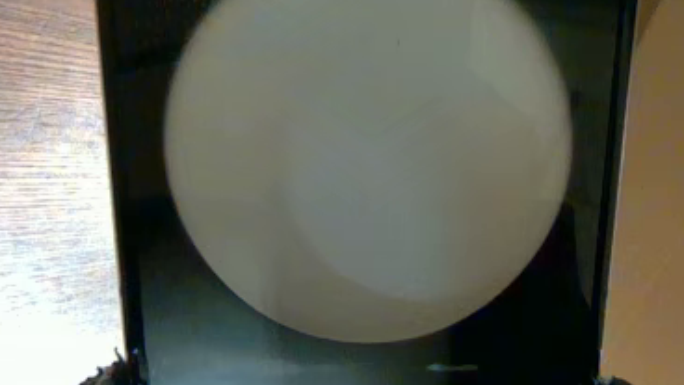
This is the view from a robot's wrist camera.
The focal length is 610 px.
Estimate the real-world distance between point (190, 147) and point (158, 8). (in cm) Round it.
=> 2
Estimate the real-world distance between point (190, 6) and point (49, 289). (in cm) Round it.
=> 22
Estimate the real-world distance between point (670, 296) and point (660, 10). (in cm) Round it.
=> 39
i need the depth for point (49, 289)
(in cm) Round it.
=> 26
Okay, point (158, 8) versus point (670, 296): which one's closer to the camera?
=> point (158, 8)
Point (346, 173) is how far from the camera? (in cm) Round it.
=> 9
Out of point (190, 147) and point (660, 10), which is closer in?
=> point (190, 147)
Estimate depth: point (190, 6). (in cm) Round it.
=> 8
